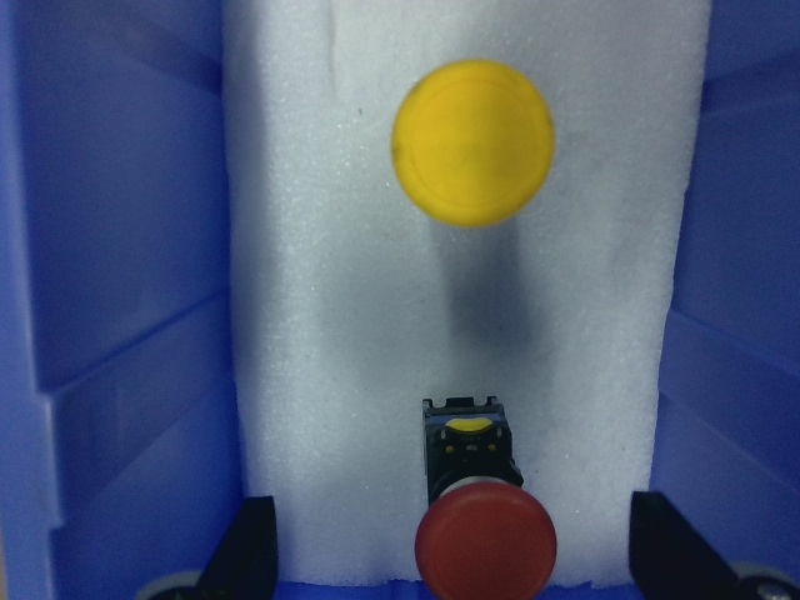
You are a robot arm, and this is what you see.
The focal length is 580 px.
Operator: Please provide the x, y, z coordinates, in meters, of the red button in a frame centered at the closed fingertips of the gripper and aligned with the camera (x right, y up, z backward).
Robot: [0.010, -0.004, 0.008]
